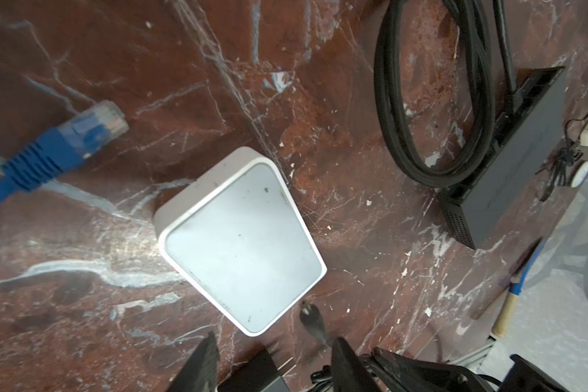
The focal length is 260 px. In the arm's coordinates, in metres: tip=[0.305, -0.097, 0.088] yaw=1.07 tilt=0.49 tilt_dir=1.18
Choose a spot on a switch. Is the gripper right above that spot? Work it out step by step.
Switch: pixel (242, 239)
Where the gripper would land: (220, 265)
Gap right in the image ≈ 0.013 m
Gap up in the image ≈ 0.012 m
Image right, in the arm's axes = (cos(yaw), sin(yaw)) = (cos(1.07), sin(1.07)) = (0.480, 0.877)
Image up, in the arm's axes = (-sin(yaw), cos(yaw)) = (-0.877, 0.480)
Move = gap right × image right + gap up × image up = 0.013 × (0.480, 0.877) + 0.012 × (-0.877, 0.480) = (-0.004, 0.017) m
Goal = tip + move = (0.305, -0.097) + (-0.004, 0.017) = (0.301, -0.080) m
Distance to move = √((-0.004)² + 0.017²) = 0.017 m
Lined up (within 0.02 m)? 0.017 < 0.02, so yes
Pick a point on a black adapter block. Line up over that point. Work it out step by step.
Black adapter block: pixel (251, 391)
Where the gripper would land: (220, 265)
Gap right in the image ≈ 0.016 m
Gap up in the image ≈ -0.119 m
Image right, in the arm's axes = (cos(yaw), sin(yaw)) = (cos(1.07), sin(1.07)) = (0.480, 0.877)
Image up, in the arm's axes = (-sin(yaw), cos(yaw)) = (-0.877, 0.480)
Move = gap right × image right + gap up × image up = 0.016 × (0.480, 0.877) + (-0.119) × (-0.877, 0.480) = (0.112, -0.043) m
Goal = tip + move = (0.305, -0.097) + (0.112, -0.043) = (0.417, -0.140) m
Distance to move = √(0.112² + (-0.043)²) = 0.120 m
Already lined up (within 0.02 m)? 0.120 ≥ 0.02, so no
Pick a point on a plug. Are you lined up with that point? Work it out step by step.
Plug: pixel (312, 320)
Where the gripper would land: (220, 265)
Gap right in the image ≈ 0.089 m
Gap up in the image ≈ -0.105 m
Image right, in the arm's axes = (cos(yaw), sin(yaw)) = (cos(1.07), sin(1.07)) = (0.480, 0.877)
Image up, in the arm's axes = (-sin(yaw), cos(yaw)) = (-0.877, 0.480)
Move = gap right × image right + gap up × image up = 0.089 × (0.480, 0.877) + (-0.105) × (-0.877, 0.480) = (0.135, 0.028) m
Goal = tip + move = (0.305, -0.097) + (0.135, 0.028) = (0.440, -0.069) m
Distance to move = √(0.135² + 0.028²) = 0.138 m
Lined up (within 0.02 m)? 0.138 ≥ 0.02, so no
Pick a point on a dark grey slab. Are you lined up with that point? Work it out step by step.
Dark grey slab: pixel (518, 155)
Where the gripper would land: (220, 265)
Gap right in the image ≈ 0.315 m
Gap up in the image ≈ 0.022 m
Image right, in the arm's axes = (cos(yaw), sin(yaw)) = (cos(1.07), sin(1.07)) = (0.480, 0.877)
Image up, in the arm's axes = (-sin(yaw), cos(yaw)) = (-0.877, 0.480)
Move = gap right × image right + gap up × image up = 0.315 × (0.480, 0.877) + 0.022 × (-0.877, 0.480) = (0.132, 0.287) m
Goal = tip + move = (0.305, -0.097) + (0.132, 0.287) = (0.437, 0.190) m
Distance to move = √(0.132² + 0.287²) = 0.316 m
Lined up (within 0.02 m)? 0.316 ≥ 0.02, so no
